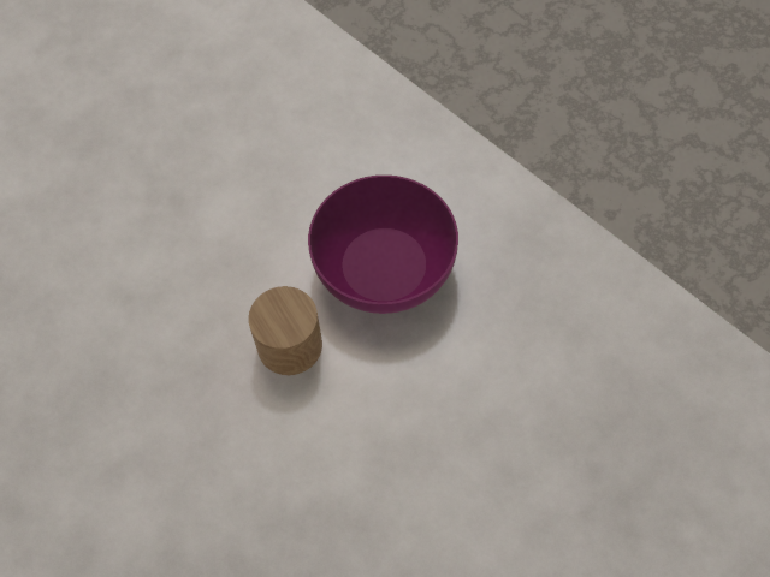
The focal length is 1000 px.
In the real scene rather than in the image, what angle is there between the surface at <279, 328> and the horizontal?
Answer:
0 degrees
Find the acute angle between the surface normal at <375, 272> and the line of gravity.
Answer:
0 degrees
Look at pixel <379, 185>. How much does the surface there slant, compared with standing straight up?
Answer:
7 degrees
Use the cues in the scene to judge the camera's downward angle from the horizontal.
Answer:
62 degrees
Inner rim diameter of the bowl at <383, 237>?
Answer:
11.2 cm
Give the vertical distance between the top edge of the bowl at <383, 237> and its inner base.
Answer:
4.2 cm
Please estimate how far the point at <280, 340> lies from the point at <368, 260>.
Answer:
12.0 cm
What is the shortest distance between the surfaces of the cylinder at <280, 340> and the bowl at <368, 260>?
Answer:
1.8 cm
